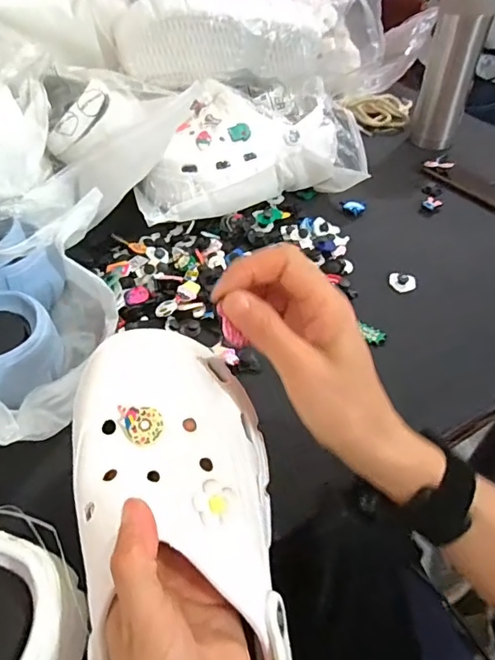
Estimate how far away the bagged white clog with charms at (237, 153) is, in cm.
60.9
